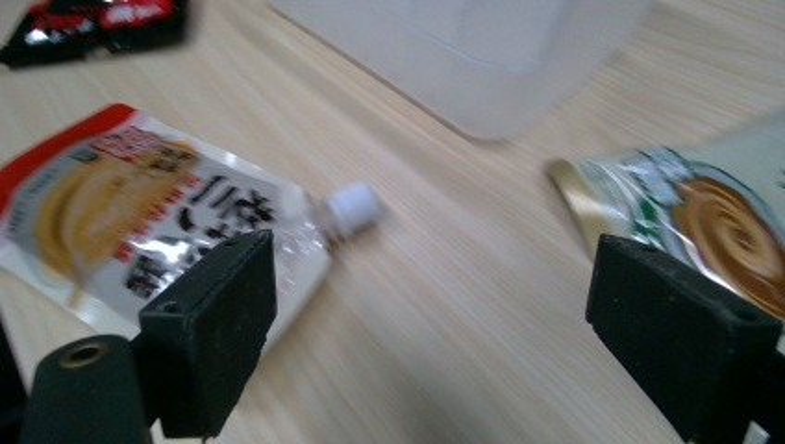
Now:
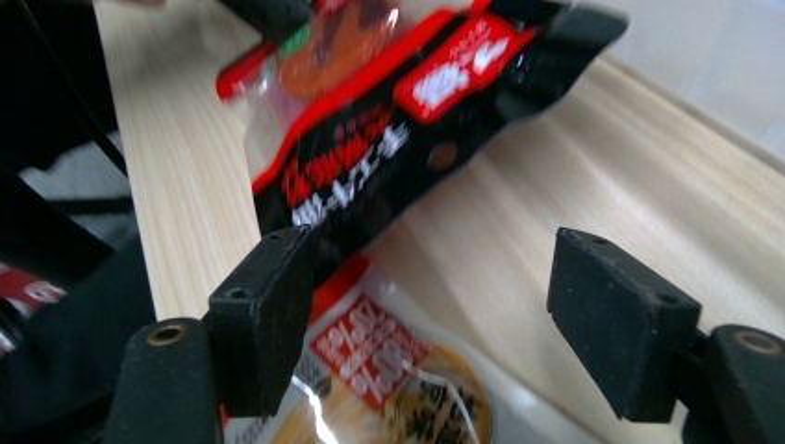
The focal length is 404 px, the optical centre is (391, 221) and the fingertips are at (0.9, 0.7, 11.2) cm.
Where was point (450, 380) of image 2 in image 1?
[177, 148]
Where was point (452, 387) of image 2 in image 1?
[177, 150]
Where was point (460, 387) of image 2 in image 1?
[181, 150]
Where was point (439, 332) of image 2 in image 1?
[180, 133]
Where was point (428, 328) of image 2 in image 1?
[174, 133]
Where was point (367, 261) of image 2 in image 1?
[133, 109]
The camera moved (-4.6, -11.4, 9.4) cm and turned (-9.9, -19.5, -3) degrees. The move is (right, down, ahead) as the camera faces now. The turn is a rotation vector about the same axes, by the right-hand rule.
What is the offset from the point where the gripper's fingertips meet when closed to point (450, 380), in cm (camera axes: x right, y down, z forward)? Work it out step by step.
In image 1: (177, 148)
Lens distortion: small
Without the rotation = (177, 148) rotated by (9.9, 19.5, 3) degrees = (331, 77)
Parallax in y = 77 − 380 = -303 px
Pixels from centre = 77 − 221 = -144 px
Depth = (focal length × move down − pixels from centre × move ahead) / parallax = (404 × (-11.4) − (-144) × 9.4) / (-303) = (-4605.6 − (-1353.6)) / (-303) = -3252 / (-303) = 10.7 cm
Right of the camera = (x − centre x) × depth / focal length = (450 − 391) × 10.7 / 404 = 1.6 cm
Down from the camera = (y − centre y) × depth / focal length = (380 − 221) × 10.7 / 404 = 4.2 cm
From the fingertips = (right, down, depth) − fingertips = (1.6, 4.2, 10.7) − (0.9, 0.7, 11.2) = (0.7, 3.5, -0.5) cm
Between the fingers? no
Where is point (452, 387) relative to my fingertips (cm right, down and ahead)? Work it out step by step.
In image 1: (177, 150)
Lens distortion: small
Without the rotation = (177, 150) rotated by (9.9, 19.5, 3) degrees = (331, 79)
Parallax in y = 79 − 387 = -308 px
Pixels from centre = 79 − 221 = -142 px
Depth = (focal length × move down − pixels from centre × move ahead) / parallax = (404 × (-11.4) − (-142) × 9.4) / (-308) = (-4605.6 − (-1334.8)) / (-308) = -3270.8 / (-308) = 10.6 cm
Right of the camera = (x − centre x) × depth / focal length = (452 − 391) × 10.6 / 404 = 1.6 cm
Down from the camera = (y − centre y) × depth / focal length = (387 − 221) × 10.6 / 404 = 4.4 cm
From the fingertips = (right, down, depth) − fingertips = (1.6, 4.4, 10.6) − (0.9, 0.7, 11.2) = (0.7, 3.7, -0.6) cm
Between the fingers? no
